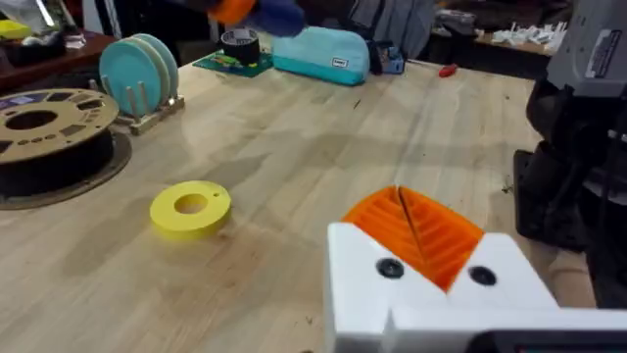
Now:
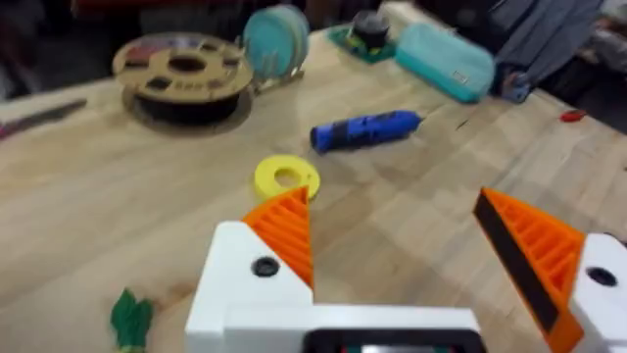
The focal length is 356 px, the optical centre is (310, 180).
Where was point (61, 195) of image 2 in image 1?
out of view
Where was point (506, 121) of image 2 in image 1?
[394, 89]
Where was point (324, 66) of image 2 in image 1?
[204, 90]
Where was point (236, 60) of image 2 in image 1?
[95, 101]
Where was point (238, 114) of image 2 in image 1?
[117, 161]
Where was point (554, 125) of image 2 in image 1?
[436, 81]
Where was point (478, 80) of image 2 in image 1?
[357, 61]
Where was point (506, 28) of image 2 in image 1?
[368, 27]
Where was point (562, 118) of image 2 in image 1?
[440, 74]
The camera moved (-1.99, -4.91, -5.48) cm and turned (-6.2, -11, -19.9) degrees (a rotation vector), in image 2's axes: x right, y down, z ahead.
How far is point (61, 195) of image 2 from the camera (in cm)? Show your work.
Same point in image 1: out of view, so can't triangulate
Depth by eye ≈ 41.2 cm
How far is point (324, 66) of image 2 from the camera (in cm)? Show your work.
Same point in image 1: (204, 90)
Lens distortion: small
Corrected for the turn = (204, 90) rotated by (6.2, 11, 19.9) degrees = (315, 32)
Disparity in y = 32 − 66 = -34 px
Pixels from centre = 32 − 180 = -148 px
Depth = (focal length × move down − pixels from centre × move ahead) ÷ disparity = (356 × (-4.91) − (-148) × (-5.48)) ÷ (-34) = (-1747.96 − 811.04) ÷ (-34) = -2559 ÷ (-34) = 75.3 cm
